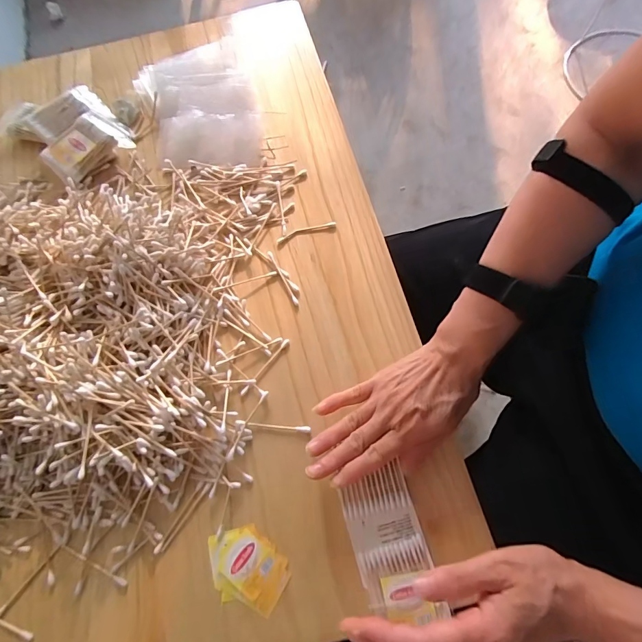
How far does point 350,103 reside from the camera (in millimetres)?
1148

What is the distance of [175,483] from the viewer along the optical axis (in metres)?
0.369

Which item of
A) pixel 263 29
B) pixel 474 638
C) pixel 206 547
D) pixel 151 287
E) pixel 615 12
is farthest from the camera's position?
pixel 615 12

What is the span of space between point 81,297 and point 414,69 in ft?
3.810

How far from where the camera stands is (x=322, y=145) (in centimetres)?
49.7

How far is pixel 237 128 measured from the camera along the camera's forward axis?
497 mm

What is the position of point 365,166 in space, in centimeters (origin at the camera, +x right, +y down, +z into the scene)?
(11.7, -40.3, 105.2)

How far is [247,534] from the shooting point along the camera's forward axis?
0.360 metres

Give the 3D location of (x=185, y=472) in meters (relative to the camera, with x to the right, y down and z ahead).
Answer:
(-0.125, 0.140, 0.373)

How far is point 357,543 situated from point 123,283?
33.0 cm

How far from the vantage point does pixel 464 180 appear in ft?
3.410

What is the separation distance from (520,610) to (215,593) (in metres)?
0.245

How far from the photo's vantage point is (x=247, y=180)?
18.93 inches

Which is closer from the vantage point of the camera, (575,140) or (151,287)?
(575,140)

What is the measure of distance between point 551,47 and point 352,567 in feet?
4.662

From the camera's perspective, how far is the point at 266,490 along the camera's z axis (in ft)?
1.222

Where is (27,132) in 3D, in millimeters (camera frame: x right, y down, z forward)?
(-373, -239, 513)

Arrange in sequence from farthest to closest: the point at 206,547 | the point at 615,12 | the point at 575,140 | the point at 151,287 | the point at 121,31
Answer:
the point at 121,31 → the point at 615,12 → the point at 151,287 → the point at 206,547 → the point at 575,140

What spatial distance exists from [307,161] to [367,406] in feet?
0.996

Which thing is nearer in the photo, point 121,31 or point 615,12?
point 615,12

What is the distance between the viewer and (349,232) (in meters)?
0.455

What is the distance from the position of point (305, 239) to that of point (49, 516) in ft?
1.199
